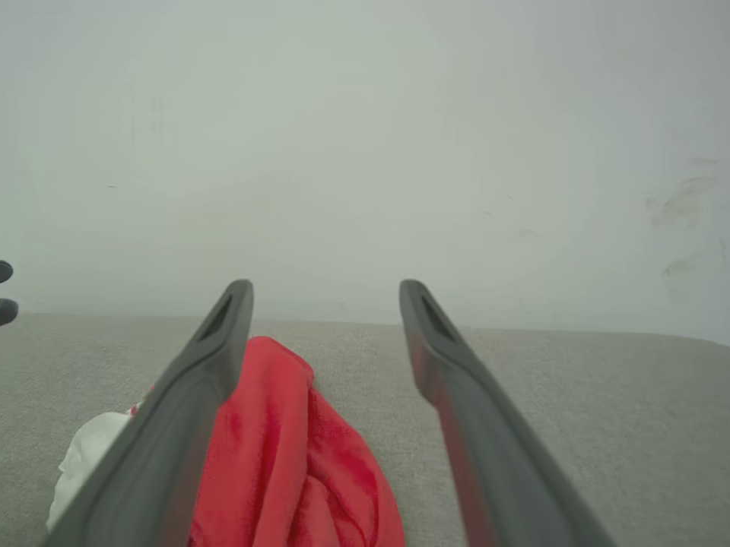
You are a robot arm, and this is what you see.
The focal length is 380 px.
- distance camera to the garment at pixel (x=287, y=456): 198 mm.
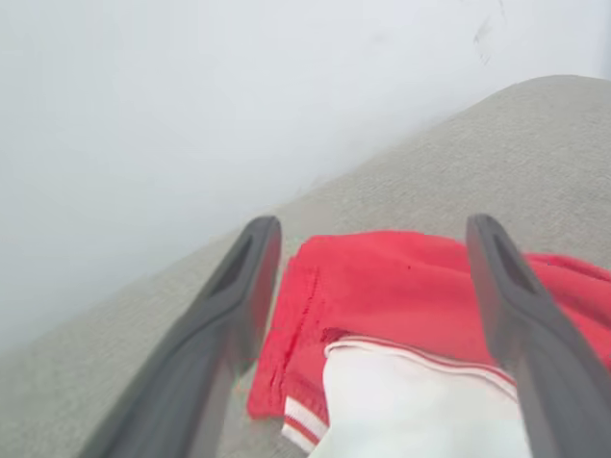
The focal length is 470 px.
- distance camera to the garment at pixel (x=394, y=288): 249 mm.
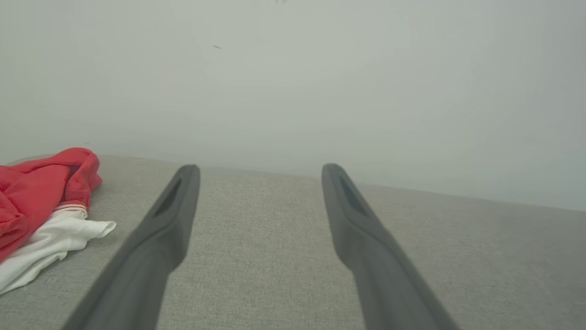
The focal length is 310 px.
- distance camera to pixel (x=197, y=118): 610 mm.
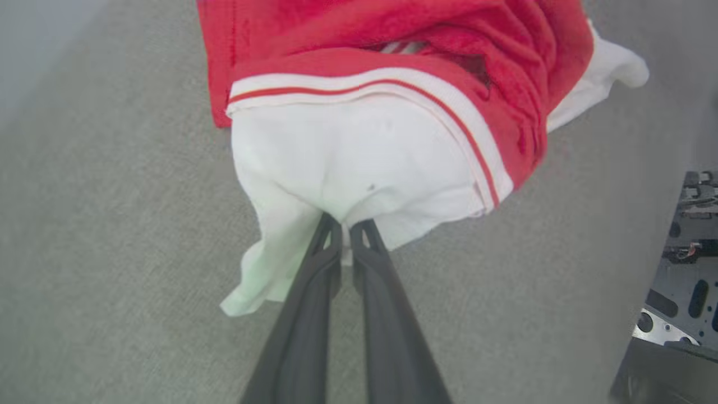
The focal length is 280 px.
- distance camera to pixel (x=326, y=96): 124 mm.
